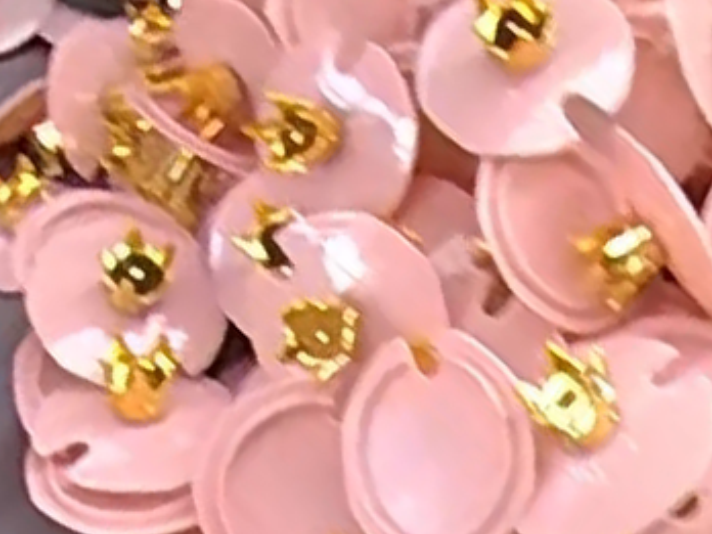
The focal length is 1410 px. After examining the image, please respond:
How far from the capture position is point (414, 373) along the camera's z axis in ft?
1.57

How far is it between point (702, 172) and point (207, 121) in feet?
0.67

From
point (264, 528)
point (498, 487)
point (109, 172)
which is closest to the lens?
point (498, 487)

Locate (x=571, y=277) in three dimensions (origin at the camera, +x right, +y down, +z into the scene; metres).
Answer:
(0.076, 0.004, 0.496)

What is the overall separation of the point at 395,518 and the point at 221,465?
0.209 feet

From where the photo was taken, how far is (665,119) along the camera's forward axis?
1.713 feet

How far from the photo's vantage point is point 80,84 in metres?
0.67

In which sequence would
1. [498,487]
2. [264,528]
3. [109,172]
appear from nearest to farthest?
[498,487] → [264,528] → [109,172]

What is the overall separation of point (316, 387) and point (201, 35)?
0.581 feet

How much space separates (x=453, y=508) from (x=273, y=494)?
72 mm

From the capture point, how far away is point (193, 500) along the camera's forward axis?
1.611 ft

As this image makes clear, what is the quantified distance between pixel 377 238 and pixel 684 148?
126mm

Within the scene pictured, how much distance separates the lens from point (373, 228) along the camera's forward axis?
0.57 m

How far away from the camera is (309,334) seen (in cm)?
49.8

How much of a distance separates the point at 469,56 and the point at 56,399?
20.2 centimetres

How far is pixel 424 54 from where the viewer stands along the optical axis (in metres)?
0.52

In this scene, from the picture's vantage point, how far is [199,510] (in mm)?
492

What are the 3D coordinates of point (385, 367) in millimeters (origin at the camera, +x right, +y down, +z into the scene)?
(10, 34, 481)

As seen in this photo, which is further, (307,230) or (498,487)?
(307,230)

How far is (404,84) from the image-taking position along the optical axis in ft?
1.70

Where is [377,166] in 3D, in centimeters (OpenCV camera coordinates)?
(0.8, -3.9, 54.2)

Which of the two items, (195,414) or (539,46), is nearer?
(539,46)

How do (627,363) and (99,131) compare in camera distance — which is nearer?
(627,363)
